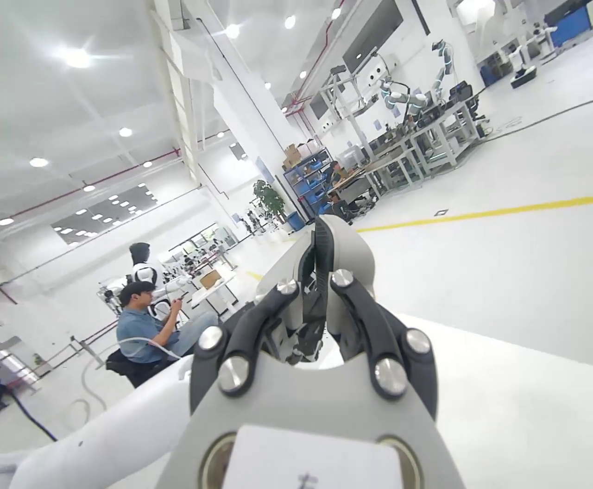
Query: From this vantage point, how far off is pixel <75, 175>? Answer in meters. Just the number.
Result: 4.71
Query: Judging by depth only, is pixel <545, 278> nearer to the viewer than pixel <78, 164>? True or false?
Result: True.
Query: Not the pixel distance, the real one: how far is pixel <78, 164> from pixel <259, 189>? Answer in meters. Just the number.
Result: 3.92
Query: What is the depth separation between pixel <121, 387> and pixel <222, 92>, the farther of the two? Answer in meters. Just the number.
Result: 1.53
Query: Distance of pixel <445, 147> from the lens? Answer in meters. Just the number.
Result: 3.28
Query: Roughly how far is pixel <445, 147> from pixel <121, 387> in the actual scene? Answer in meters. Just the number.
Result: 5.81
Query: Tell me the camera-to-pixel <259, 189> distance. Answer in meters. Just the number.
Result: 5.63
